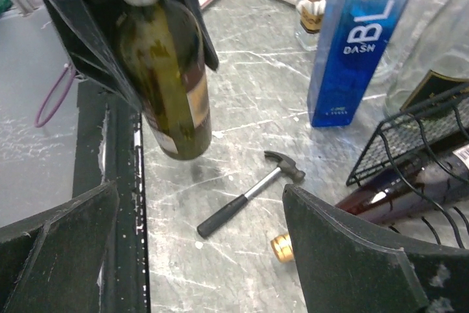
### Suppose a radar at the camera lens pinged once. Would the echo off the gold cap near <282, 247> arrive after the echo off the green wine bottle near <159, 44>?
yes

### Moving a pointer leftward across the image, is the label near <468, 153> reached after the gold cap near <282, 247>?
no

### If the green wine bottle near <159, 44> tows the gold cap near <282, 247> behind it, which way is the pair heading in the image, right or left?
left

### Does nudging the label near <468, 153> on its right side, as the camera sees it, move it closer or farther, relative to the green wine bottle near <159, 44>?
closer

